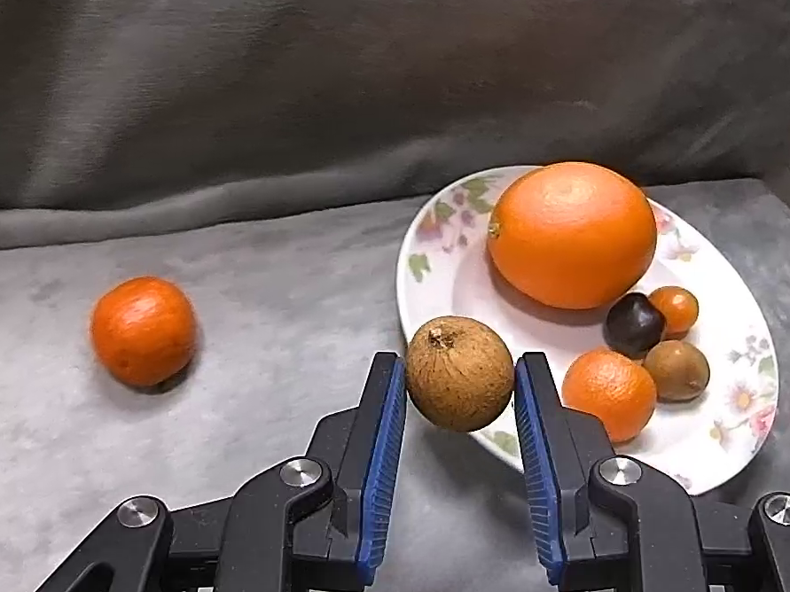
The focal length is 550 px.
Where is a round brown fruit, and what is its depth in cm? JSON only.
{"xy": [460, 373], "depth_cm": 11.4}
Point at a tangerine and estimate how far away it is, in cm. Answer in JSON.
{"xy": [144, 331], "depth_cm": 15.7}
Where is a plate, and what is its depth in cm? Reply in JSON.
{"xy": [445, 252], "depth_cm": 23.1}
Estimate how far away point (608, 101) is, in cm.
29.7
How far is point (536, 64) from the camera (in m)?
0.261
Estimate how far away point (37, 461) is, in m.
0.133
